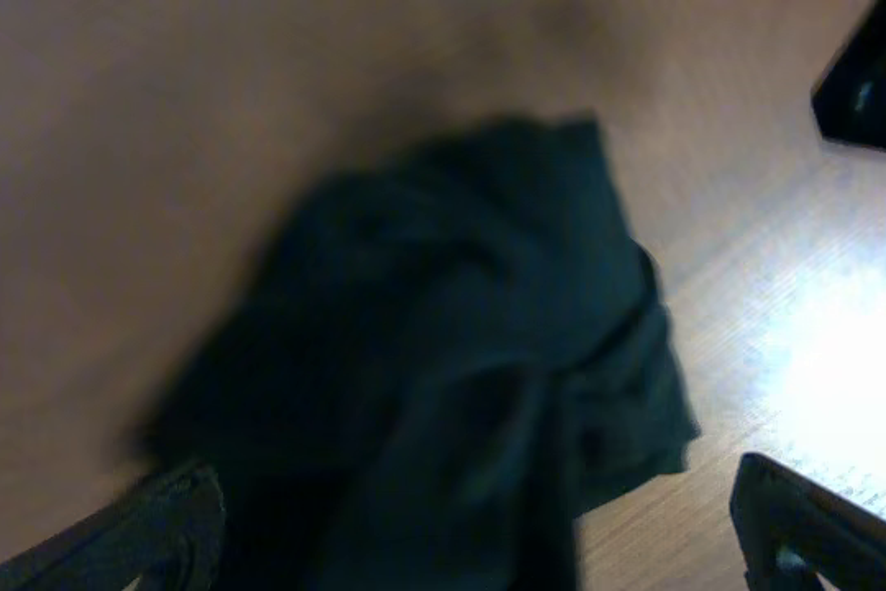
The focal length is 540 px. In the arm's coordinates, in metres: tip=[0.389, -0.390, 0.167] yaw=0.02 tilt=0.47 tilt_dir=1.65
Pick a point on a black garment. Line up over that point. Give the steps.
Black garment: at (427, 399)
Where the gripper would land: (488, 383)
Error right in the image ≈ -0.025 m
Error up in the image ≈ -0.007 m
Image right, in the arm's axes = (cos(yaw), sin(yaw)) = (cos(0.02), sin(0.02)) = (1.000, 0.020)
Image up, in the arm's axes = (-sin(yaw), cos(yaw)) = (-0.020, 1.000)
Move = error right × image right + error up × image up = -0.025 × (1.000, 0.020) + (-0.007) × (-0.020, 1.000) = (-0.025, -0.007) m
Target = tip + move = (0.389, -0.390) + (-0.025, -0.007) = (0.364, -0.397) m
Length of the move = √((-0.025)² + (-0.007)²) = 0.026 m
Lined up before the move (within 0.02 m)? 0.026 ≥ 0.02, so no
